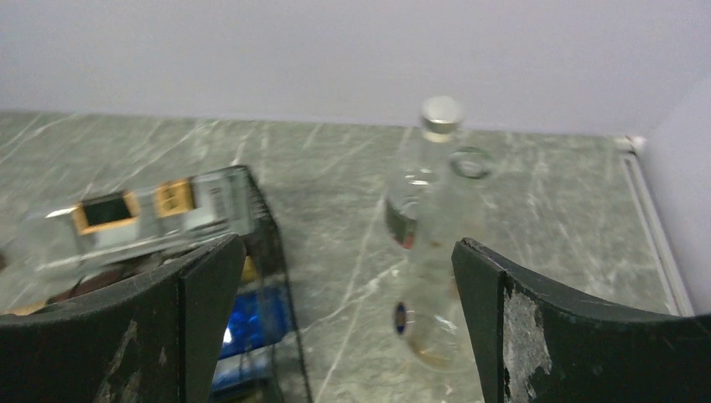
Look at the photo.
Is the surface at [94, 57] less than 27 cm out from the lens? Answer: No
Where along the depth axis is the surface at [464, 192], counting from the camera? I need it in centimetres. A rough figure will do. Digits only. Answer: 26
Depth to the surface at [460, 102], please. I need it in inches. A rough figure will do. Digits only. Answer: 22
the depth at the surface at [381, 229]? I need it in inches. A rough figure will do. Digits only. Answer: 20
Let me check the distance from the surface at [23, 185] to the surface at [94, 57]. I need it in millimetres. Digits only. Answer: 232
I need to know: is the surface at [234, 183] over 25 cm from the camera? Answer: Yes
